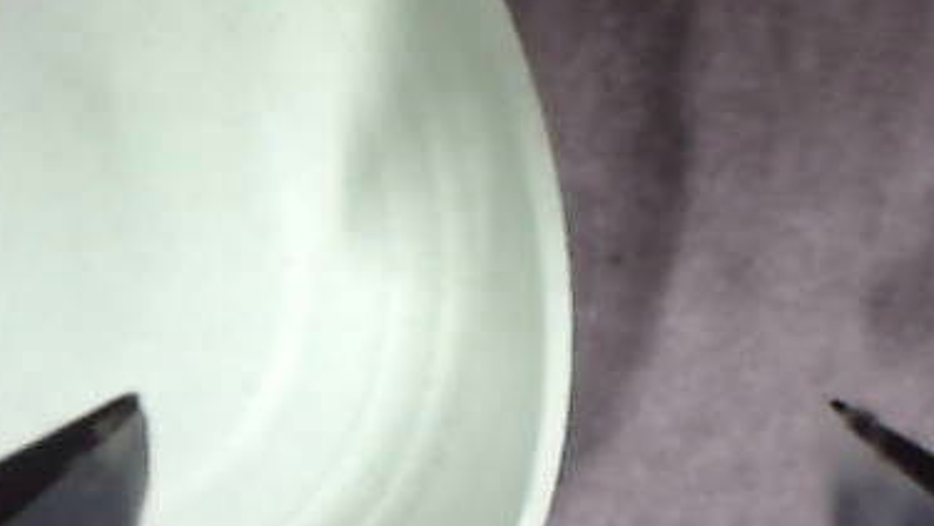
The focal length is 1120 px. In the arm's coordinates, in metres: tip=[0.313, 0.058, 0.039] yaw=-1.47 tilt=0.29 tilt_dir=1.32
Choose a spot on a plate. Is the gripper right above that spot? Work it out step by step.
Plate: at (108, 68)
Spot straight below the gripper: (514, 400)
Gap right in the image ~ -0.068 m
Gap up in the image ~ 0.035 m
Image right, in the arm's axes = (cos(yaw), sin(yaw)) = (cos(-1.47), sin(-1.47)) = (0.101, -0.995)
Image up, in the arm's axes = (-sin(yaw), cos(yaw)) = (0.995, 0.101)
Move = gap right * image right + gap up * image up = -0.068 * (0.101, -0.995) + 0.035 * (0.995, 0.101) = (0.028, 0.071) m
Goal = tip + move = (0.313, 0.058) + (0.028, 0.071) = (0.341, 0.129) m
Length of the move = sqrt(0.028**2 + 0.071**2) = 0.076 m
Lined up (within 0.02 m)? 0.076 >= 0.02, so no
